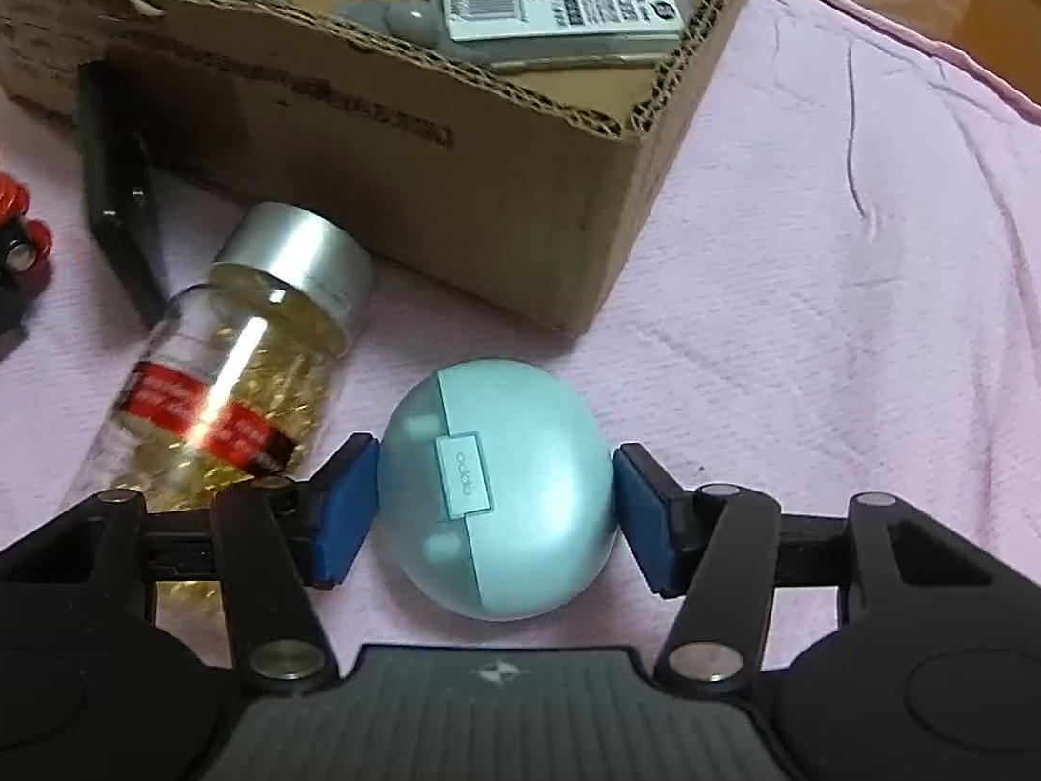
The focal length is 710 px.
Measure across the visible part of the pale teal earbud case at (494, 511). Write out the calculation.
Physical size: about 5.2 cm
Opposite edges: (483, 360), (503, 622)
Size in the image = sqrt((503 - 483)^2 + (622 - 360)^2) = 263 px
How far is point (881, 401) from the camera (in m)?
0.180
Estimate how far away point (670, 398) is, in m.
0.181
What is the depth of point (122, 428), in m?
0.129
